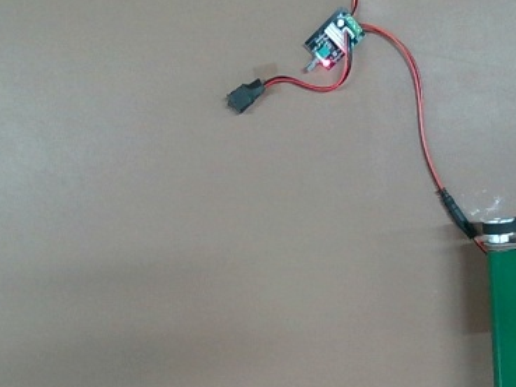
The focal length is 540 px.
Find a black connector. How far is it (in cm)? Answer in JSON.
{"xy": [245, 94], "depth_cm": 52.9}
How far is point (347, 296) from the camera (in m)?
0.567
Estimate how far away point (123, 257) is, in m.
0.571
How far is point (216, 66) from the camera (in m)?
0.537
